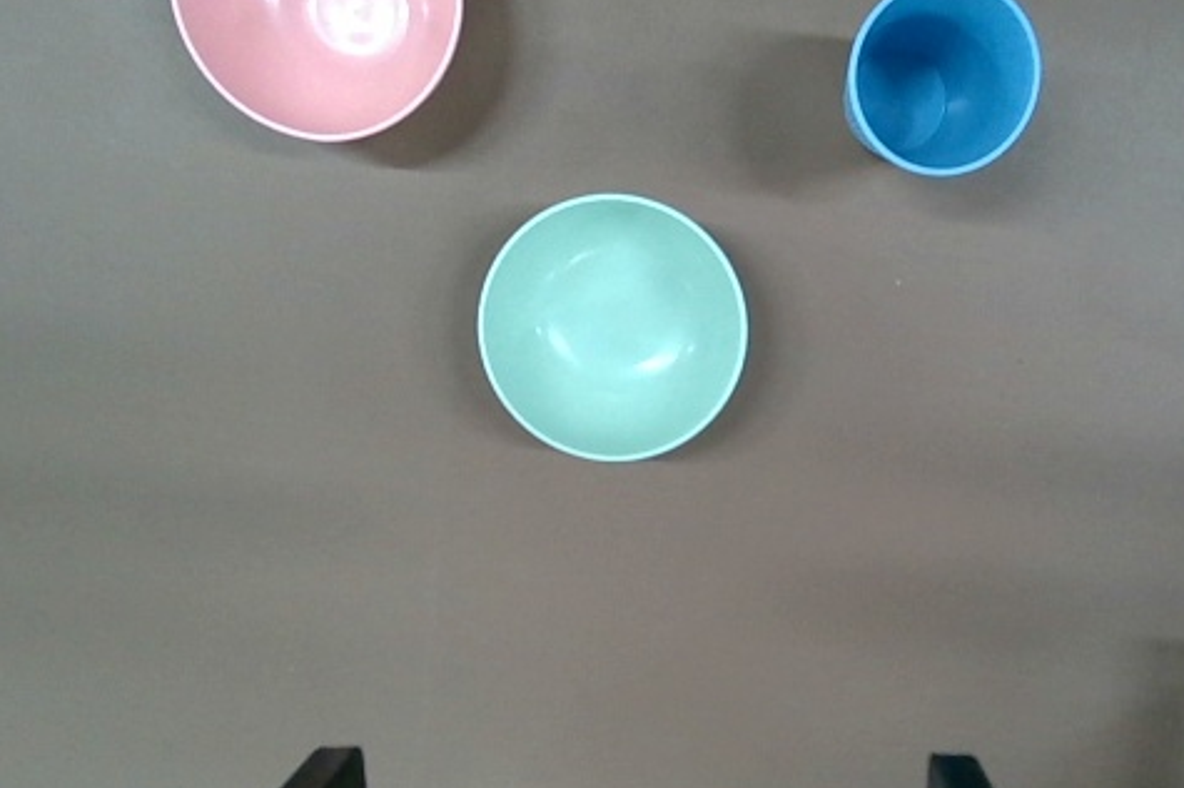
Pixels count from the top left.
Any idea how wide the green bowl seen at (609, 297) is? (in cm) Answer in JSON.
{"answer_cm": 13.5}

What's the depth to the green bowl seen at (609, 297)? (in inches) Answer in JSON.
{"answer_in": 20.9}

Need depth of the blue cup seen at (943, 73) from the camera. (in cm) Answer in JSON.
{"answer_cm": 50.7}

